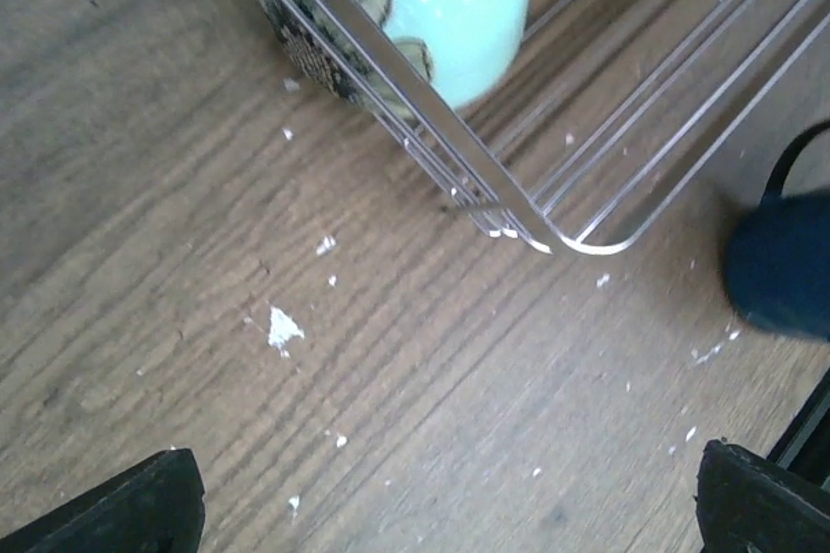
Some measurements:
Does the dish rack seen at [653, 48] have to shift right to be in line with the gripper, which stays put? Return JSON. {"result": false}
If the dish rack seen at [653, 48] stays put, which way does the dark blue mug go to reach it, right or left? Return JSON. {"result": "left"}
Should the gripper go up or down in the frame to retreat from the dish rack seen at [653, 48]? Return JSON. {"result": "down"}
Tell me whether the dish rack seen at [653, 48] needs to go down or up in the image to reach the dark blue mug. Return JSON. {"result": "down"}
Does forward motion of 0.38 m put the gripper's fingertips on the far side of the point level with the dark blue mug? Return JSON. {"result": true}
Is a 0.1 m forward movement of the gripper going to undershoot the dish rack seen at [653, 48] with the fingertips? Return JSON. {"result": true}
